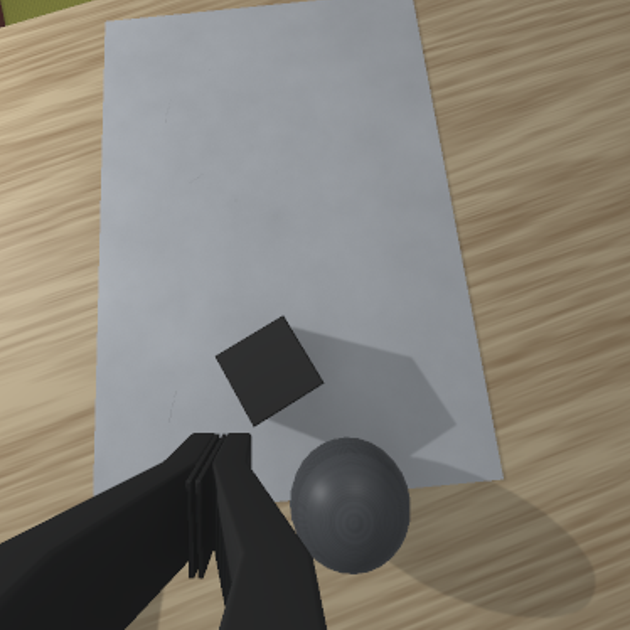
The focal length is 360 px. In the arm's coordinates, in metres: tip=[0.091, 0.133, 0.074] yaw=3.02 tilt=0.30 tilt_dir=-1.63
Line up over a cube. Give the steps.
Cube: at (268, 371)
Spot straight below the gripper: (279, 420)
Gap right in the image ~ -0.001 m
Gap up in the image ~ 0.031 m
Image right, in the arm's axes = (cos(yaw), sin(yaw)) = (cos(3.02), sin(3.02)) = (-0.993, 0.121)
Image up, in the arm's axes = (-sin(yaw), cos(yaw)) = (-0.121, -0.993)
Move = gap right * image right + gap up * image up = -0.001 * (-0.993, 0.121) + 0.031 * (-0.121, -0.993) = (-0.003, -0.031) m
Target = tip + move = (0.091, 0.133) + (-0.003, -0.031) = (0.088, 0.102) m
Distance to move = sqrt((-0.003)**2 + (-0.031)**2) = 0.031 m
Lined up already (within 0.02 m)? 0.031 >= 0.02, so no
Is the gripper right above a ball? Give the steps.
Ball: at (351, 506)
Spot straight below the gripper: (279, 420)
Gap right in the image ~ 0.043 m
Gap up in the image ~ -0.033 m
Image right, in the arm's axes = (cos(yaw), sin(yaw)) = (cos(3.02), sin(3.02)) = (-0.993, 0.121)
Image up, in the arm's axes = (-sin(yaw), cos(yaw)) = (-0.121, -0.993)
Move = gap right * image right + gap up * image up = 0.043 * (-0.993, 0.121) + (-0.033) * (-0.121, -0.993) = (-0.039, 0.038) m
Target = tip + move = (0.091, 0.133) + (-0.039, 0.038) = (0.052, 0.171) m
Distance to move = sqrt((-0.039)**2 + 0.038**2) = 0.054 m
Lined up (within 0.02 m)? 0.054 >= 0.02, so no
